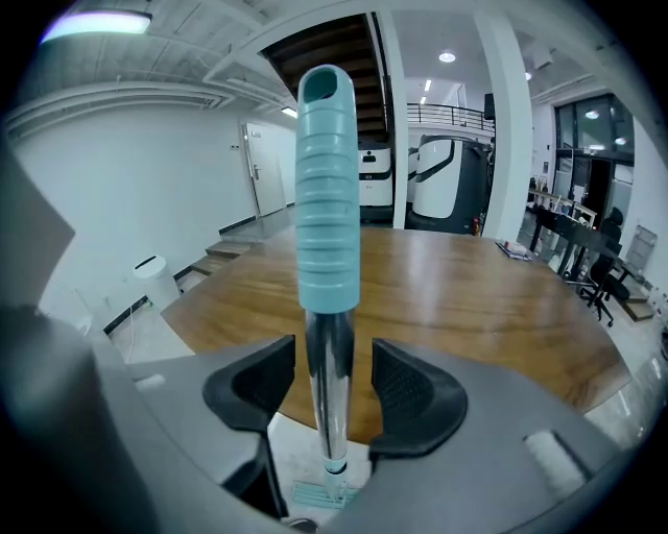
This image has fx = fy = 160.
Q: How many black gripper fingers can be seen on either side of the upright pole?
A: There are two black gripper fingers.
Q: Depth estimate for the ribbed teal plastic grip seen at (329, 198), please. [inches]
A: 2.4
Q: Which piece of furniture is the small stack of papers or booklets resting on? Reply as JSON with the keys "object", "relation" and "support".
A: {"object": "small stack of papers or booklets", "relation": "on", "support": "wooden table"}
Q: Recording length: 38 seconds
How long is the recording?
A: 38 seconds
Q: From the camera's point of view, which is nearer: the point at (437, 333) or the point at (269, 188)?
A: point at (437, 333)
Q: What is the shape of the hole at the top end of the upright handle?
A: Rounded oval
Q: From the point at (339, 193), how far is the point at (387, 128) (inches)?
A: 128.4
